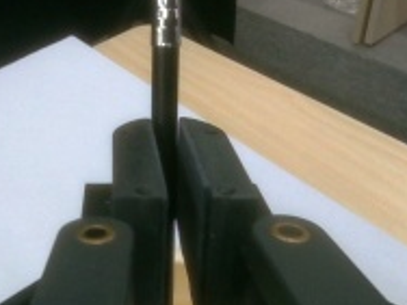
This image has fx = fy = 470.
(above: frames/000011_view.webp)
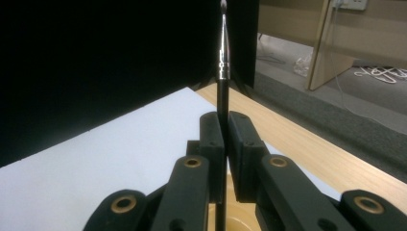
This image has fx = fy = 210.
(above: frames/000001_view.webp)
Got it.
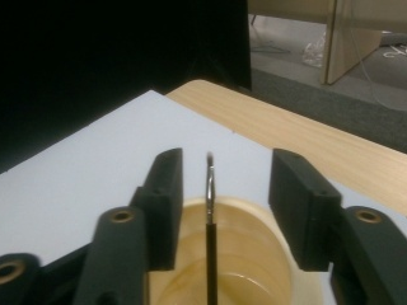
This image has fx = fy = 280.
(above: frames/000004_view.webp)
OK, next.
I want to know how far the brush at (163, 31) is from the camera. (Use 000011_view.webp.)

90 mm

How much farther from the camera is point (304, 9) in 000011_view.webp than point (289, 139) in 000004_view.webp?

1595 mm

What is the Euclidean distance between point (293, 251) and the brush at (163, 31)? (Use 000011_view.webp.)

47 mm

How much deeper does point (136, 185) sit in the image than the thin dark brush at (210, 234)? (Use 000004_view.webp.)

165 mm

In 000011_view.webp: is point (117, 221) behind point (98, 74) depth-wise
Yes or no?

no

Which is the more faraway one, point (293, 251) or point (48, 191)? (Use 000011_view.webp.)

point (48, 191)

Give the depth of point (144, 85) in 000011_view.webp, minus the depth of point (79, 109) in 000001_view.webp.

-371 mm

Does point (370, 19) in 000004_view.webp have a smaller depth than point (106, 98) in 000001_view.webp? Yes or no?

no

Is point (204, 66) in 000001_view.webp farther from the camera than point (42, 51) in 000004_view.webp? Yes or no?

yes

